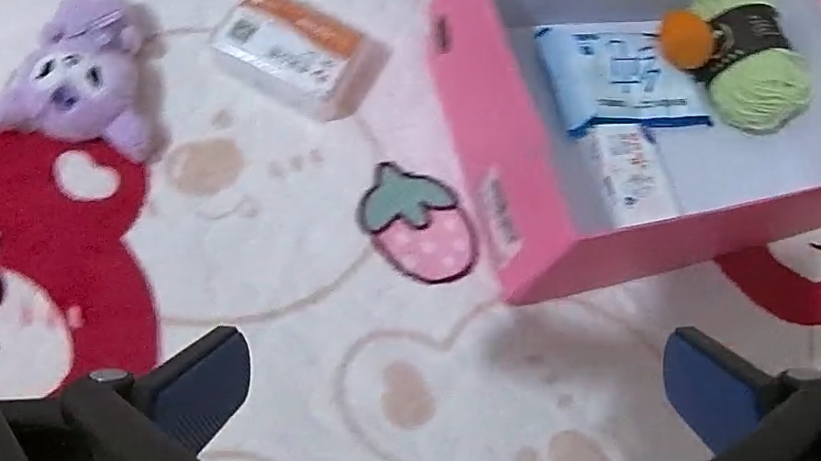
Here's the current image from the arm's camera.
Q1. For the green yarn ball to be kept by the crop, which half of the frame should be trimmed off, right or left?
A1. left

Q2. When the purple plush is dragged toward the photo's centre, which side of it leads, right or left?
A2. right

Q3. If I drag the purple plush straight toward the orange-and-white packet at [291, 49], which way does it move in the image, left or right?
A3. right

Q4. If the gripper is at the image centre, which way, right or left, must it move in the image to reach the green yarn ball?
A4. right

